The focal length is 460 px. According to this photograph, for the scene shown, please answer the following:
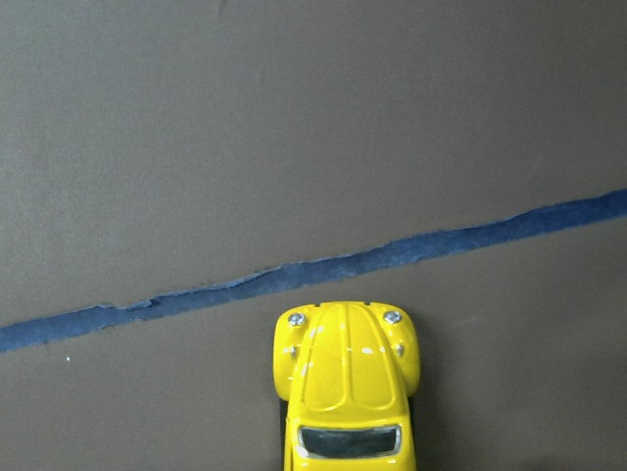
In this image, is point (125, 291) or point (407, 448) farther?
point (125, 291)

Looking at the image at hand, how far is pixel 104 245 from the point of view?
171 millimetres

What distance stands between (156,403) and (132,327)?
0.096 feet

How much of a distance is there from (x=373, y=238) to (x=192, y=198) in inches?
2.74

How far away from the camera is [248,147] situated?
0.17 meters

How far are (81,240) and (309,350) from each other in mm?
97

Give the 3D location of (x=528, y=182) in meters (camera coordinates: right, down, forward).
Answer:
(0.079, -0.021, 0.169)

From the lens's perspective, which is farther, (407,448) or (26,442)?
(26,442)

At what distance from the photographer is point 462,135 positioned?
17.0 centimetres

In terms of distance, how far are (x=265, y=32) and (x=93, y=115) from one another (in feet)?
0.24

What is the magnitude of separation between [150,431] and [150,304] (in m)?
0.05

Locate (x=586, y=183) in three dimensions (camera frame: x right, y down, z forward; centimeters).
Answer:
(10.1, -2.0, 16.8)

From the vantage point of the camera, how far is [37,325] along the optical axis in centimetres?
17.0

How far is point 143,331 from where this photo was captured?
0.554ft

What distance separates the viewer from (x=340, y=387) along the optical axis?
0.13 meters

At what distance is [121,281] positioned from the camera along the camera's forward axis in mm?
170

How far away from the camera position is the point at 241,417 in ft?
0.54

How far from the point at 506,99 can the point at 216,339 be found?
140 millimetres

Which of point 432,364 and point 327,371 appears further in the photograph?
point 432,364

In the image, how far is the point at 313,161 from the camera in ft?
0.56

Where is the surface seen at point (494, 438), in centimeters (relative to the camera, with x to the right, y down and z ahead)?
(6.5, 7.2, 16.3)
